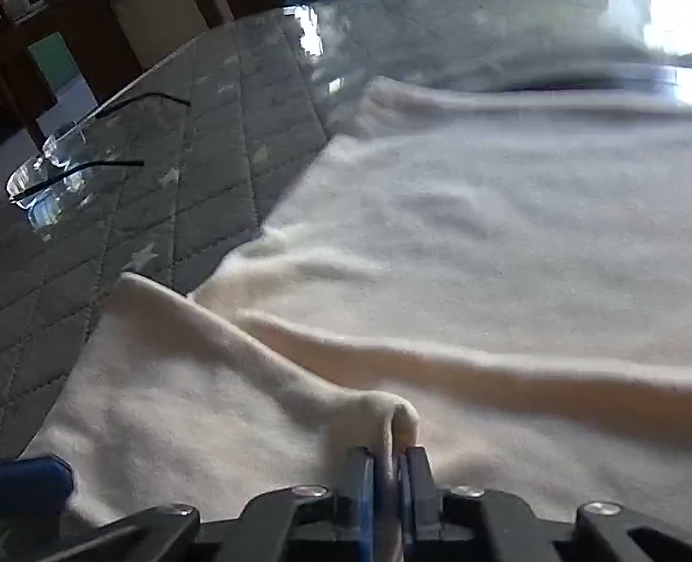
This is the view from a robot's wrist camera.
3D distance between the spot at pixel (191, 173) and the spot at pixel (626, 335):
31.9cm
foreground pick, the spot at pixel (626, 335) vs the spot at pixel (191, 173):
The spot at pixel (626, 335)
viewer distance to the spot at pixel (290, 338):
22.3cm
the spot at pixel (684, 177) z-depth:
24.5cm
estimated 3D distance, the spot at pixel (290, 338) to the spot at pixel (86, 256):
22.8cm
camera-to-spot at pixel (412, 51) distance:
46.4cm
